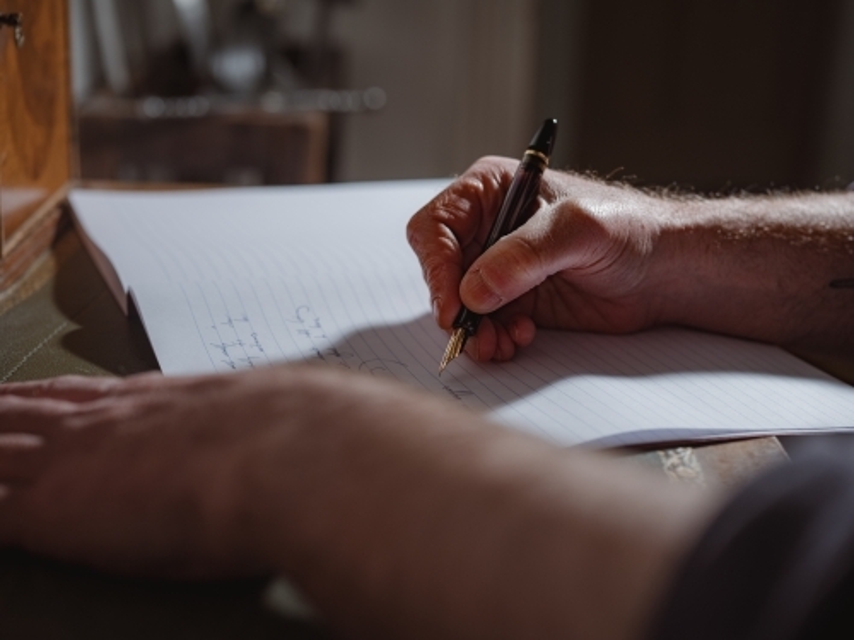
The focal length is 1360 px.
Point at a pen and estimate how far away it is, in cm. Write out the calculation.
Position in the image: (508, 224)
Opposite edges: (439, 374), (552, 122)
Apparent span = √((552 - 439)² + (374 - 122)²) = 276 px
Real span ≈ 12.0 cm
Distance from the camera = focal length · real span / apparent span = 1360 · 12.0 / 276 = 59.1 cm
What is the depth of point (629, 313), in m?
0.60
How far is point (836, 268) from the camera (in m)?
0.63
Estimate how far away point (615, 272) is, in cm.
59.4
